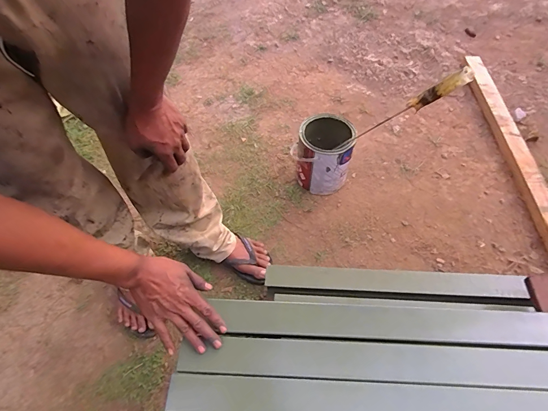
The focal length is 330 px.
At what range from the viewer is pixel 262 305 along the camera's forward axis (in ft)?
2.147

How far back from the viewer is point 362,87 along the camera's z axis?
1.329 m

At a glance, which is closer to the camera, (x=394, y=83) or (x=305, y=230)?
(x=305, y=230)

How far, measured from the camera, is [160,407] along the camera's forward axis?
0.757 metres

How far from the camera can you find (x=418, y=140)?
1156 mm

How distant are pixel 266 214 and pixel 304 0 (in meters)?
1.344

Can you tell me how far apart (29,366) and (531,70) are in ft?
6.490

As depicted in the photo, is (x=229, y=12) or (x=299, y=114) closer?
(x=299, y=114)

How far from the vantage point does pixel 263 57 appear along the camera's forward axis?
1.469m

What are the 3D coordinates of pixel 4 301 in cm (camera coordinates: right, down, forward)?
(-77.9, 27.7, 94.1)

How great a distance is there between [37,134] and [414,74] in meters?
1.335

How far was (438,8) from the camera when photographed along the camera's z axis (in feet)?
5.191

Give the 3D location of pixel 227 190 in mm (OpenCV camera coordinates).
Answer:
(-152, -49, 1076)

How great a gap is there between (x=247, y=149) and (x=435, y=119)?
27.54 inches

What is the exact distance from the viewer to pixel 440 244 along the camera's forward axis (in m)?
0.943

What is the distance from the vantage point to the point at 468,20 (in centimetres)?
155.5

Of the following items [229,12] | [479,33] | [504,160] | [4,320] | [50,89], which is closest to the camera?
[50,89]

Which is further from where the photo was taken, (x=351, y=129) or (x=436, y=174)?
(x=436, y=174)

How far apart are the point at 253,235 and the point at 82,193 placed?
0.481 metres

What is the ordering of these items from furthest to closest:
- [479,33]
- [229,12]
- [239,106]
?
[229,12], [479,33], [239,106]

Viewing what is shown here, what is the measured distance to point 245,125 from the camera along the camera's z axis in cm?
124.0

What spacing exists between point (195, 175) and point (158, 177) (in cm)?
8.9

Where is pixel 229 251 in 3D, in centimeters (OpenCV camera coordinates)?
(-12.2, 12.5, 88.2)
